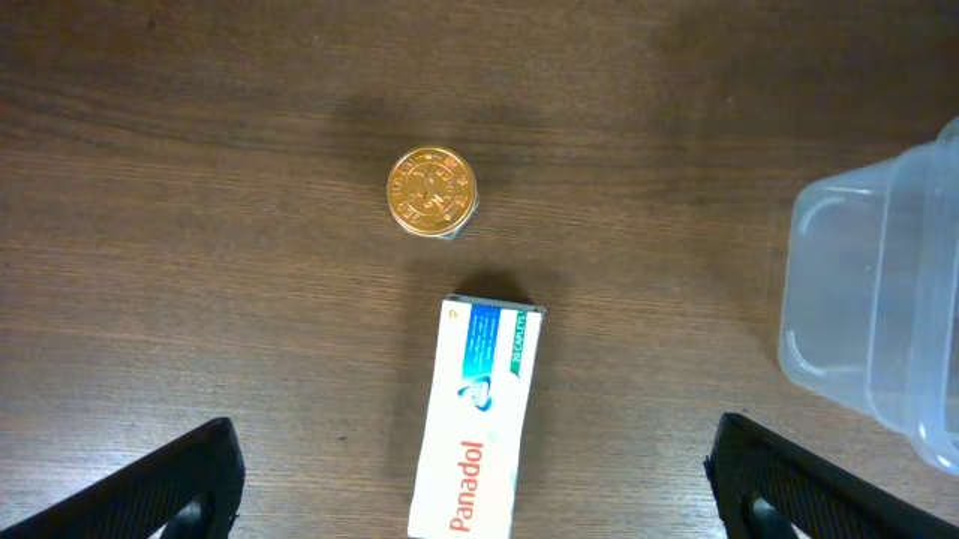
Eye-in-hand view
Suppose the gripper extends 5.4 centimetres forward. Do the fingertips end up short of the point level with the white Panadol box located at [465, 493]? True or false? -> true
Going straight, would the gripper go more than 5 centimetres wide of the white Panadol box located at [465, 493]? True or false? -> true
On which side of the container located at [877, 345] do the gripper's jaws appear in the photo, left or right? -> left
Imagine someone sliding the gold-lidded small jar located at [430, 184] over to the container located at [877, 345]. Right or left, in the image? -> right
